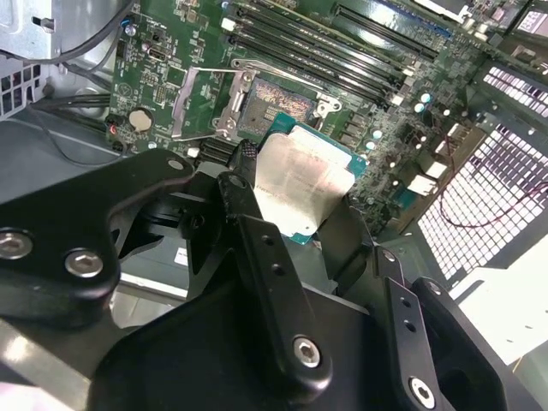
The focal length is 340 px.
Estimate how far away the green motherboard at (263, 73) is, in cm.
29.1
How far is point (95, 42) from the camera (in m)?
0.232
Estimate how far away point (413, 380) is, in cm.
6.6
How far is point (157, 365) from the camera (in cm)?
5.6
